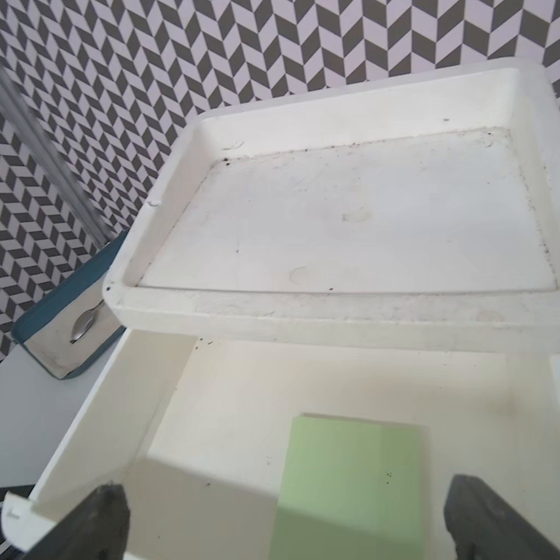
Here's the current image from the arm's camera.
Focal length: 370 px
Are my fingertips within 9cm of the drawer at pixel (182,422)? Answer in JSON. -> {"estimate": false}
To center the green sticky note on the gripper's axis, what sideways and vertical motion is required in centimetres? Answer in JSON. Use signs: + is right and up. -> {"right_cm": 4.6, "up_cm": -10.7}
what depth is the green sticky note at
I need it in centimetres. Answer in JSON. -> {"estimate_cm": 19.7}
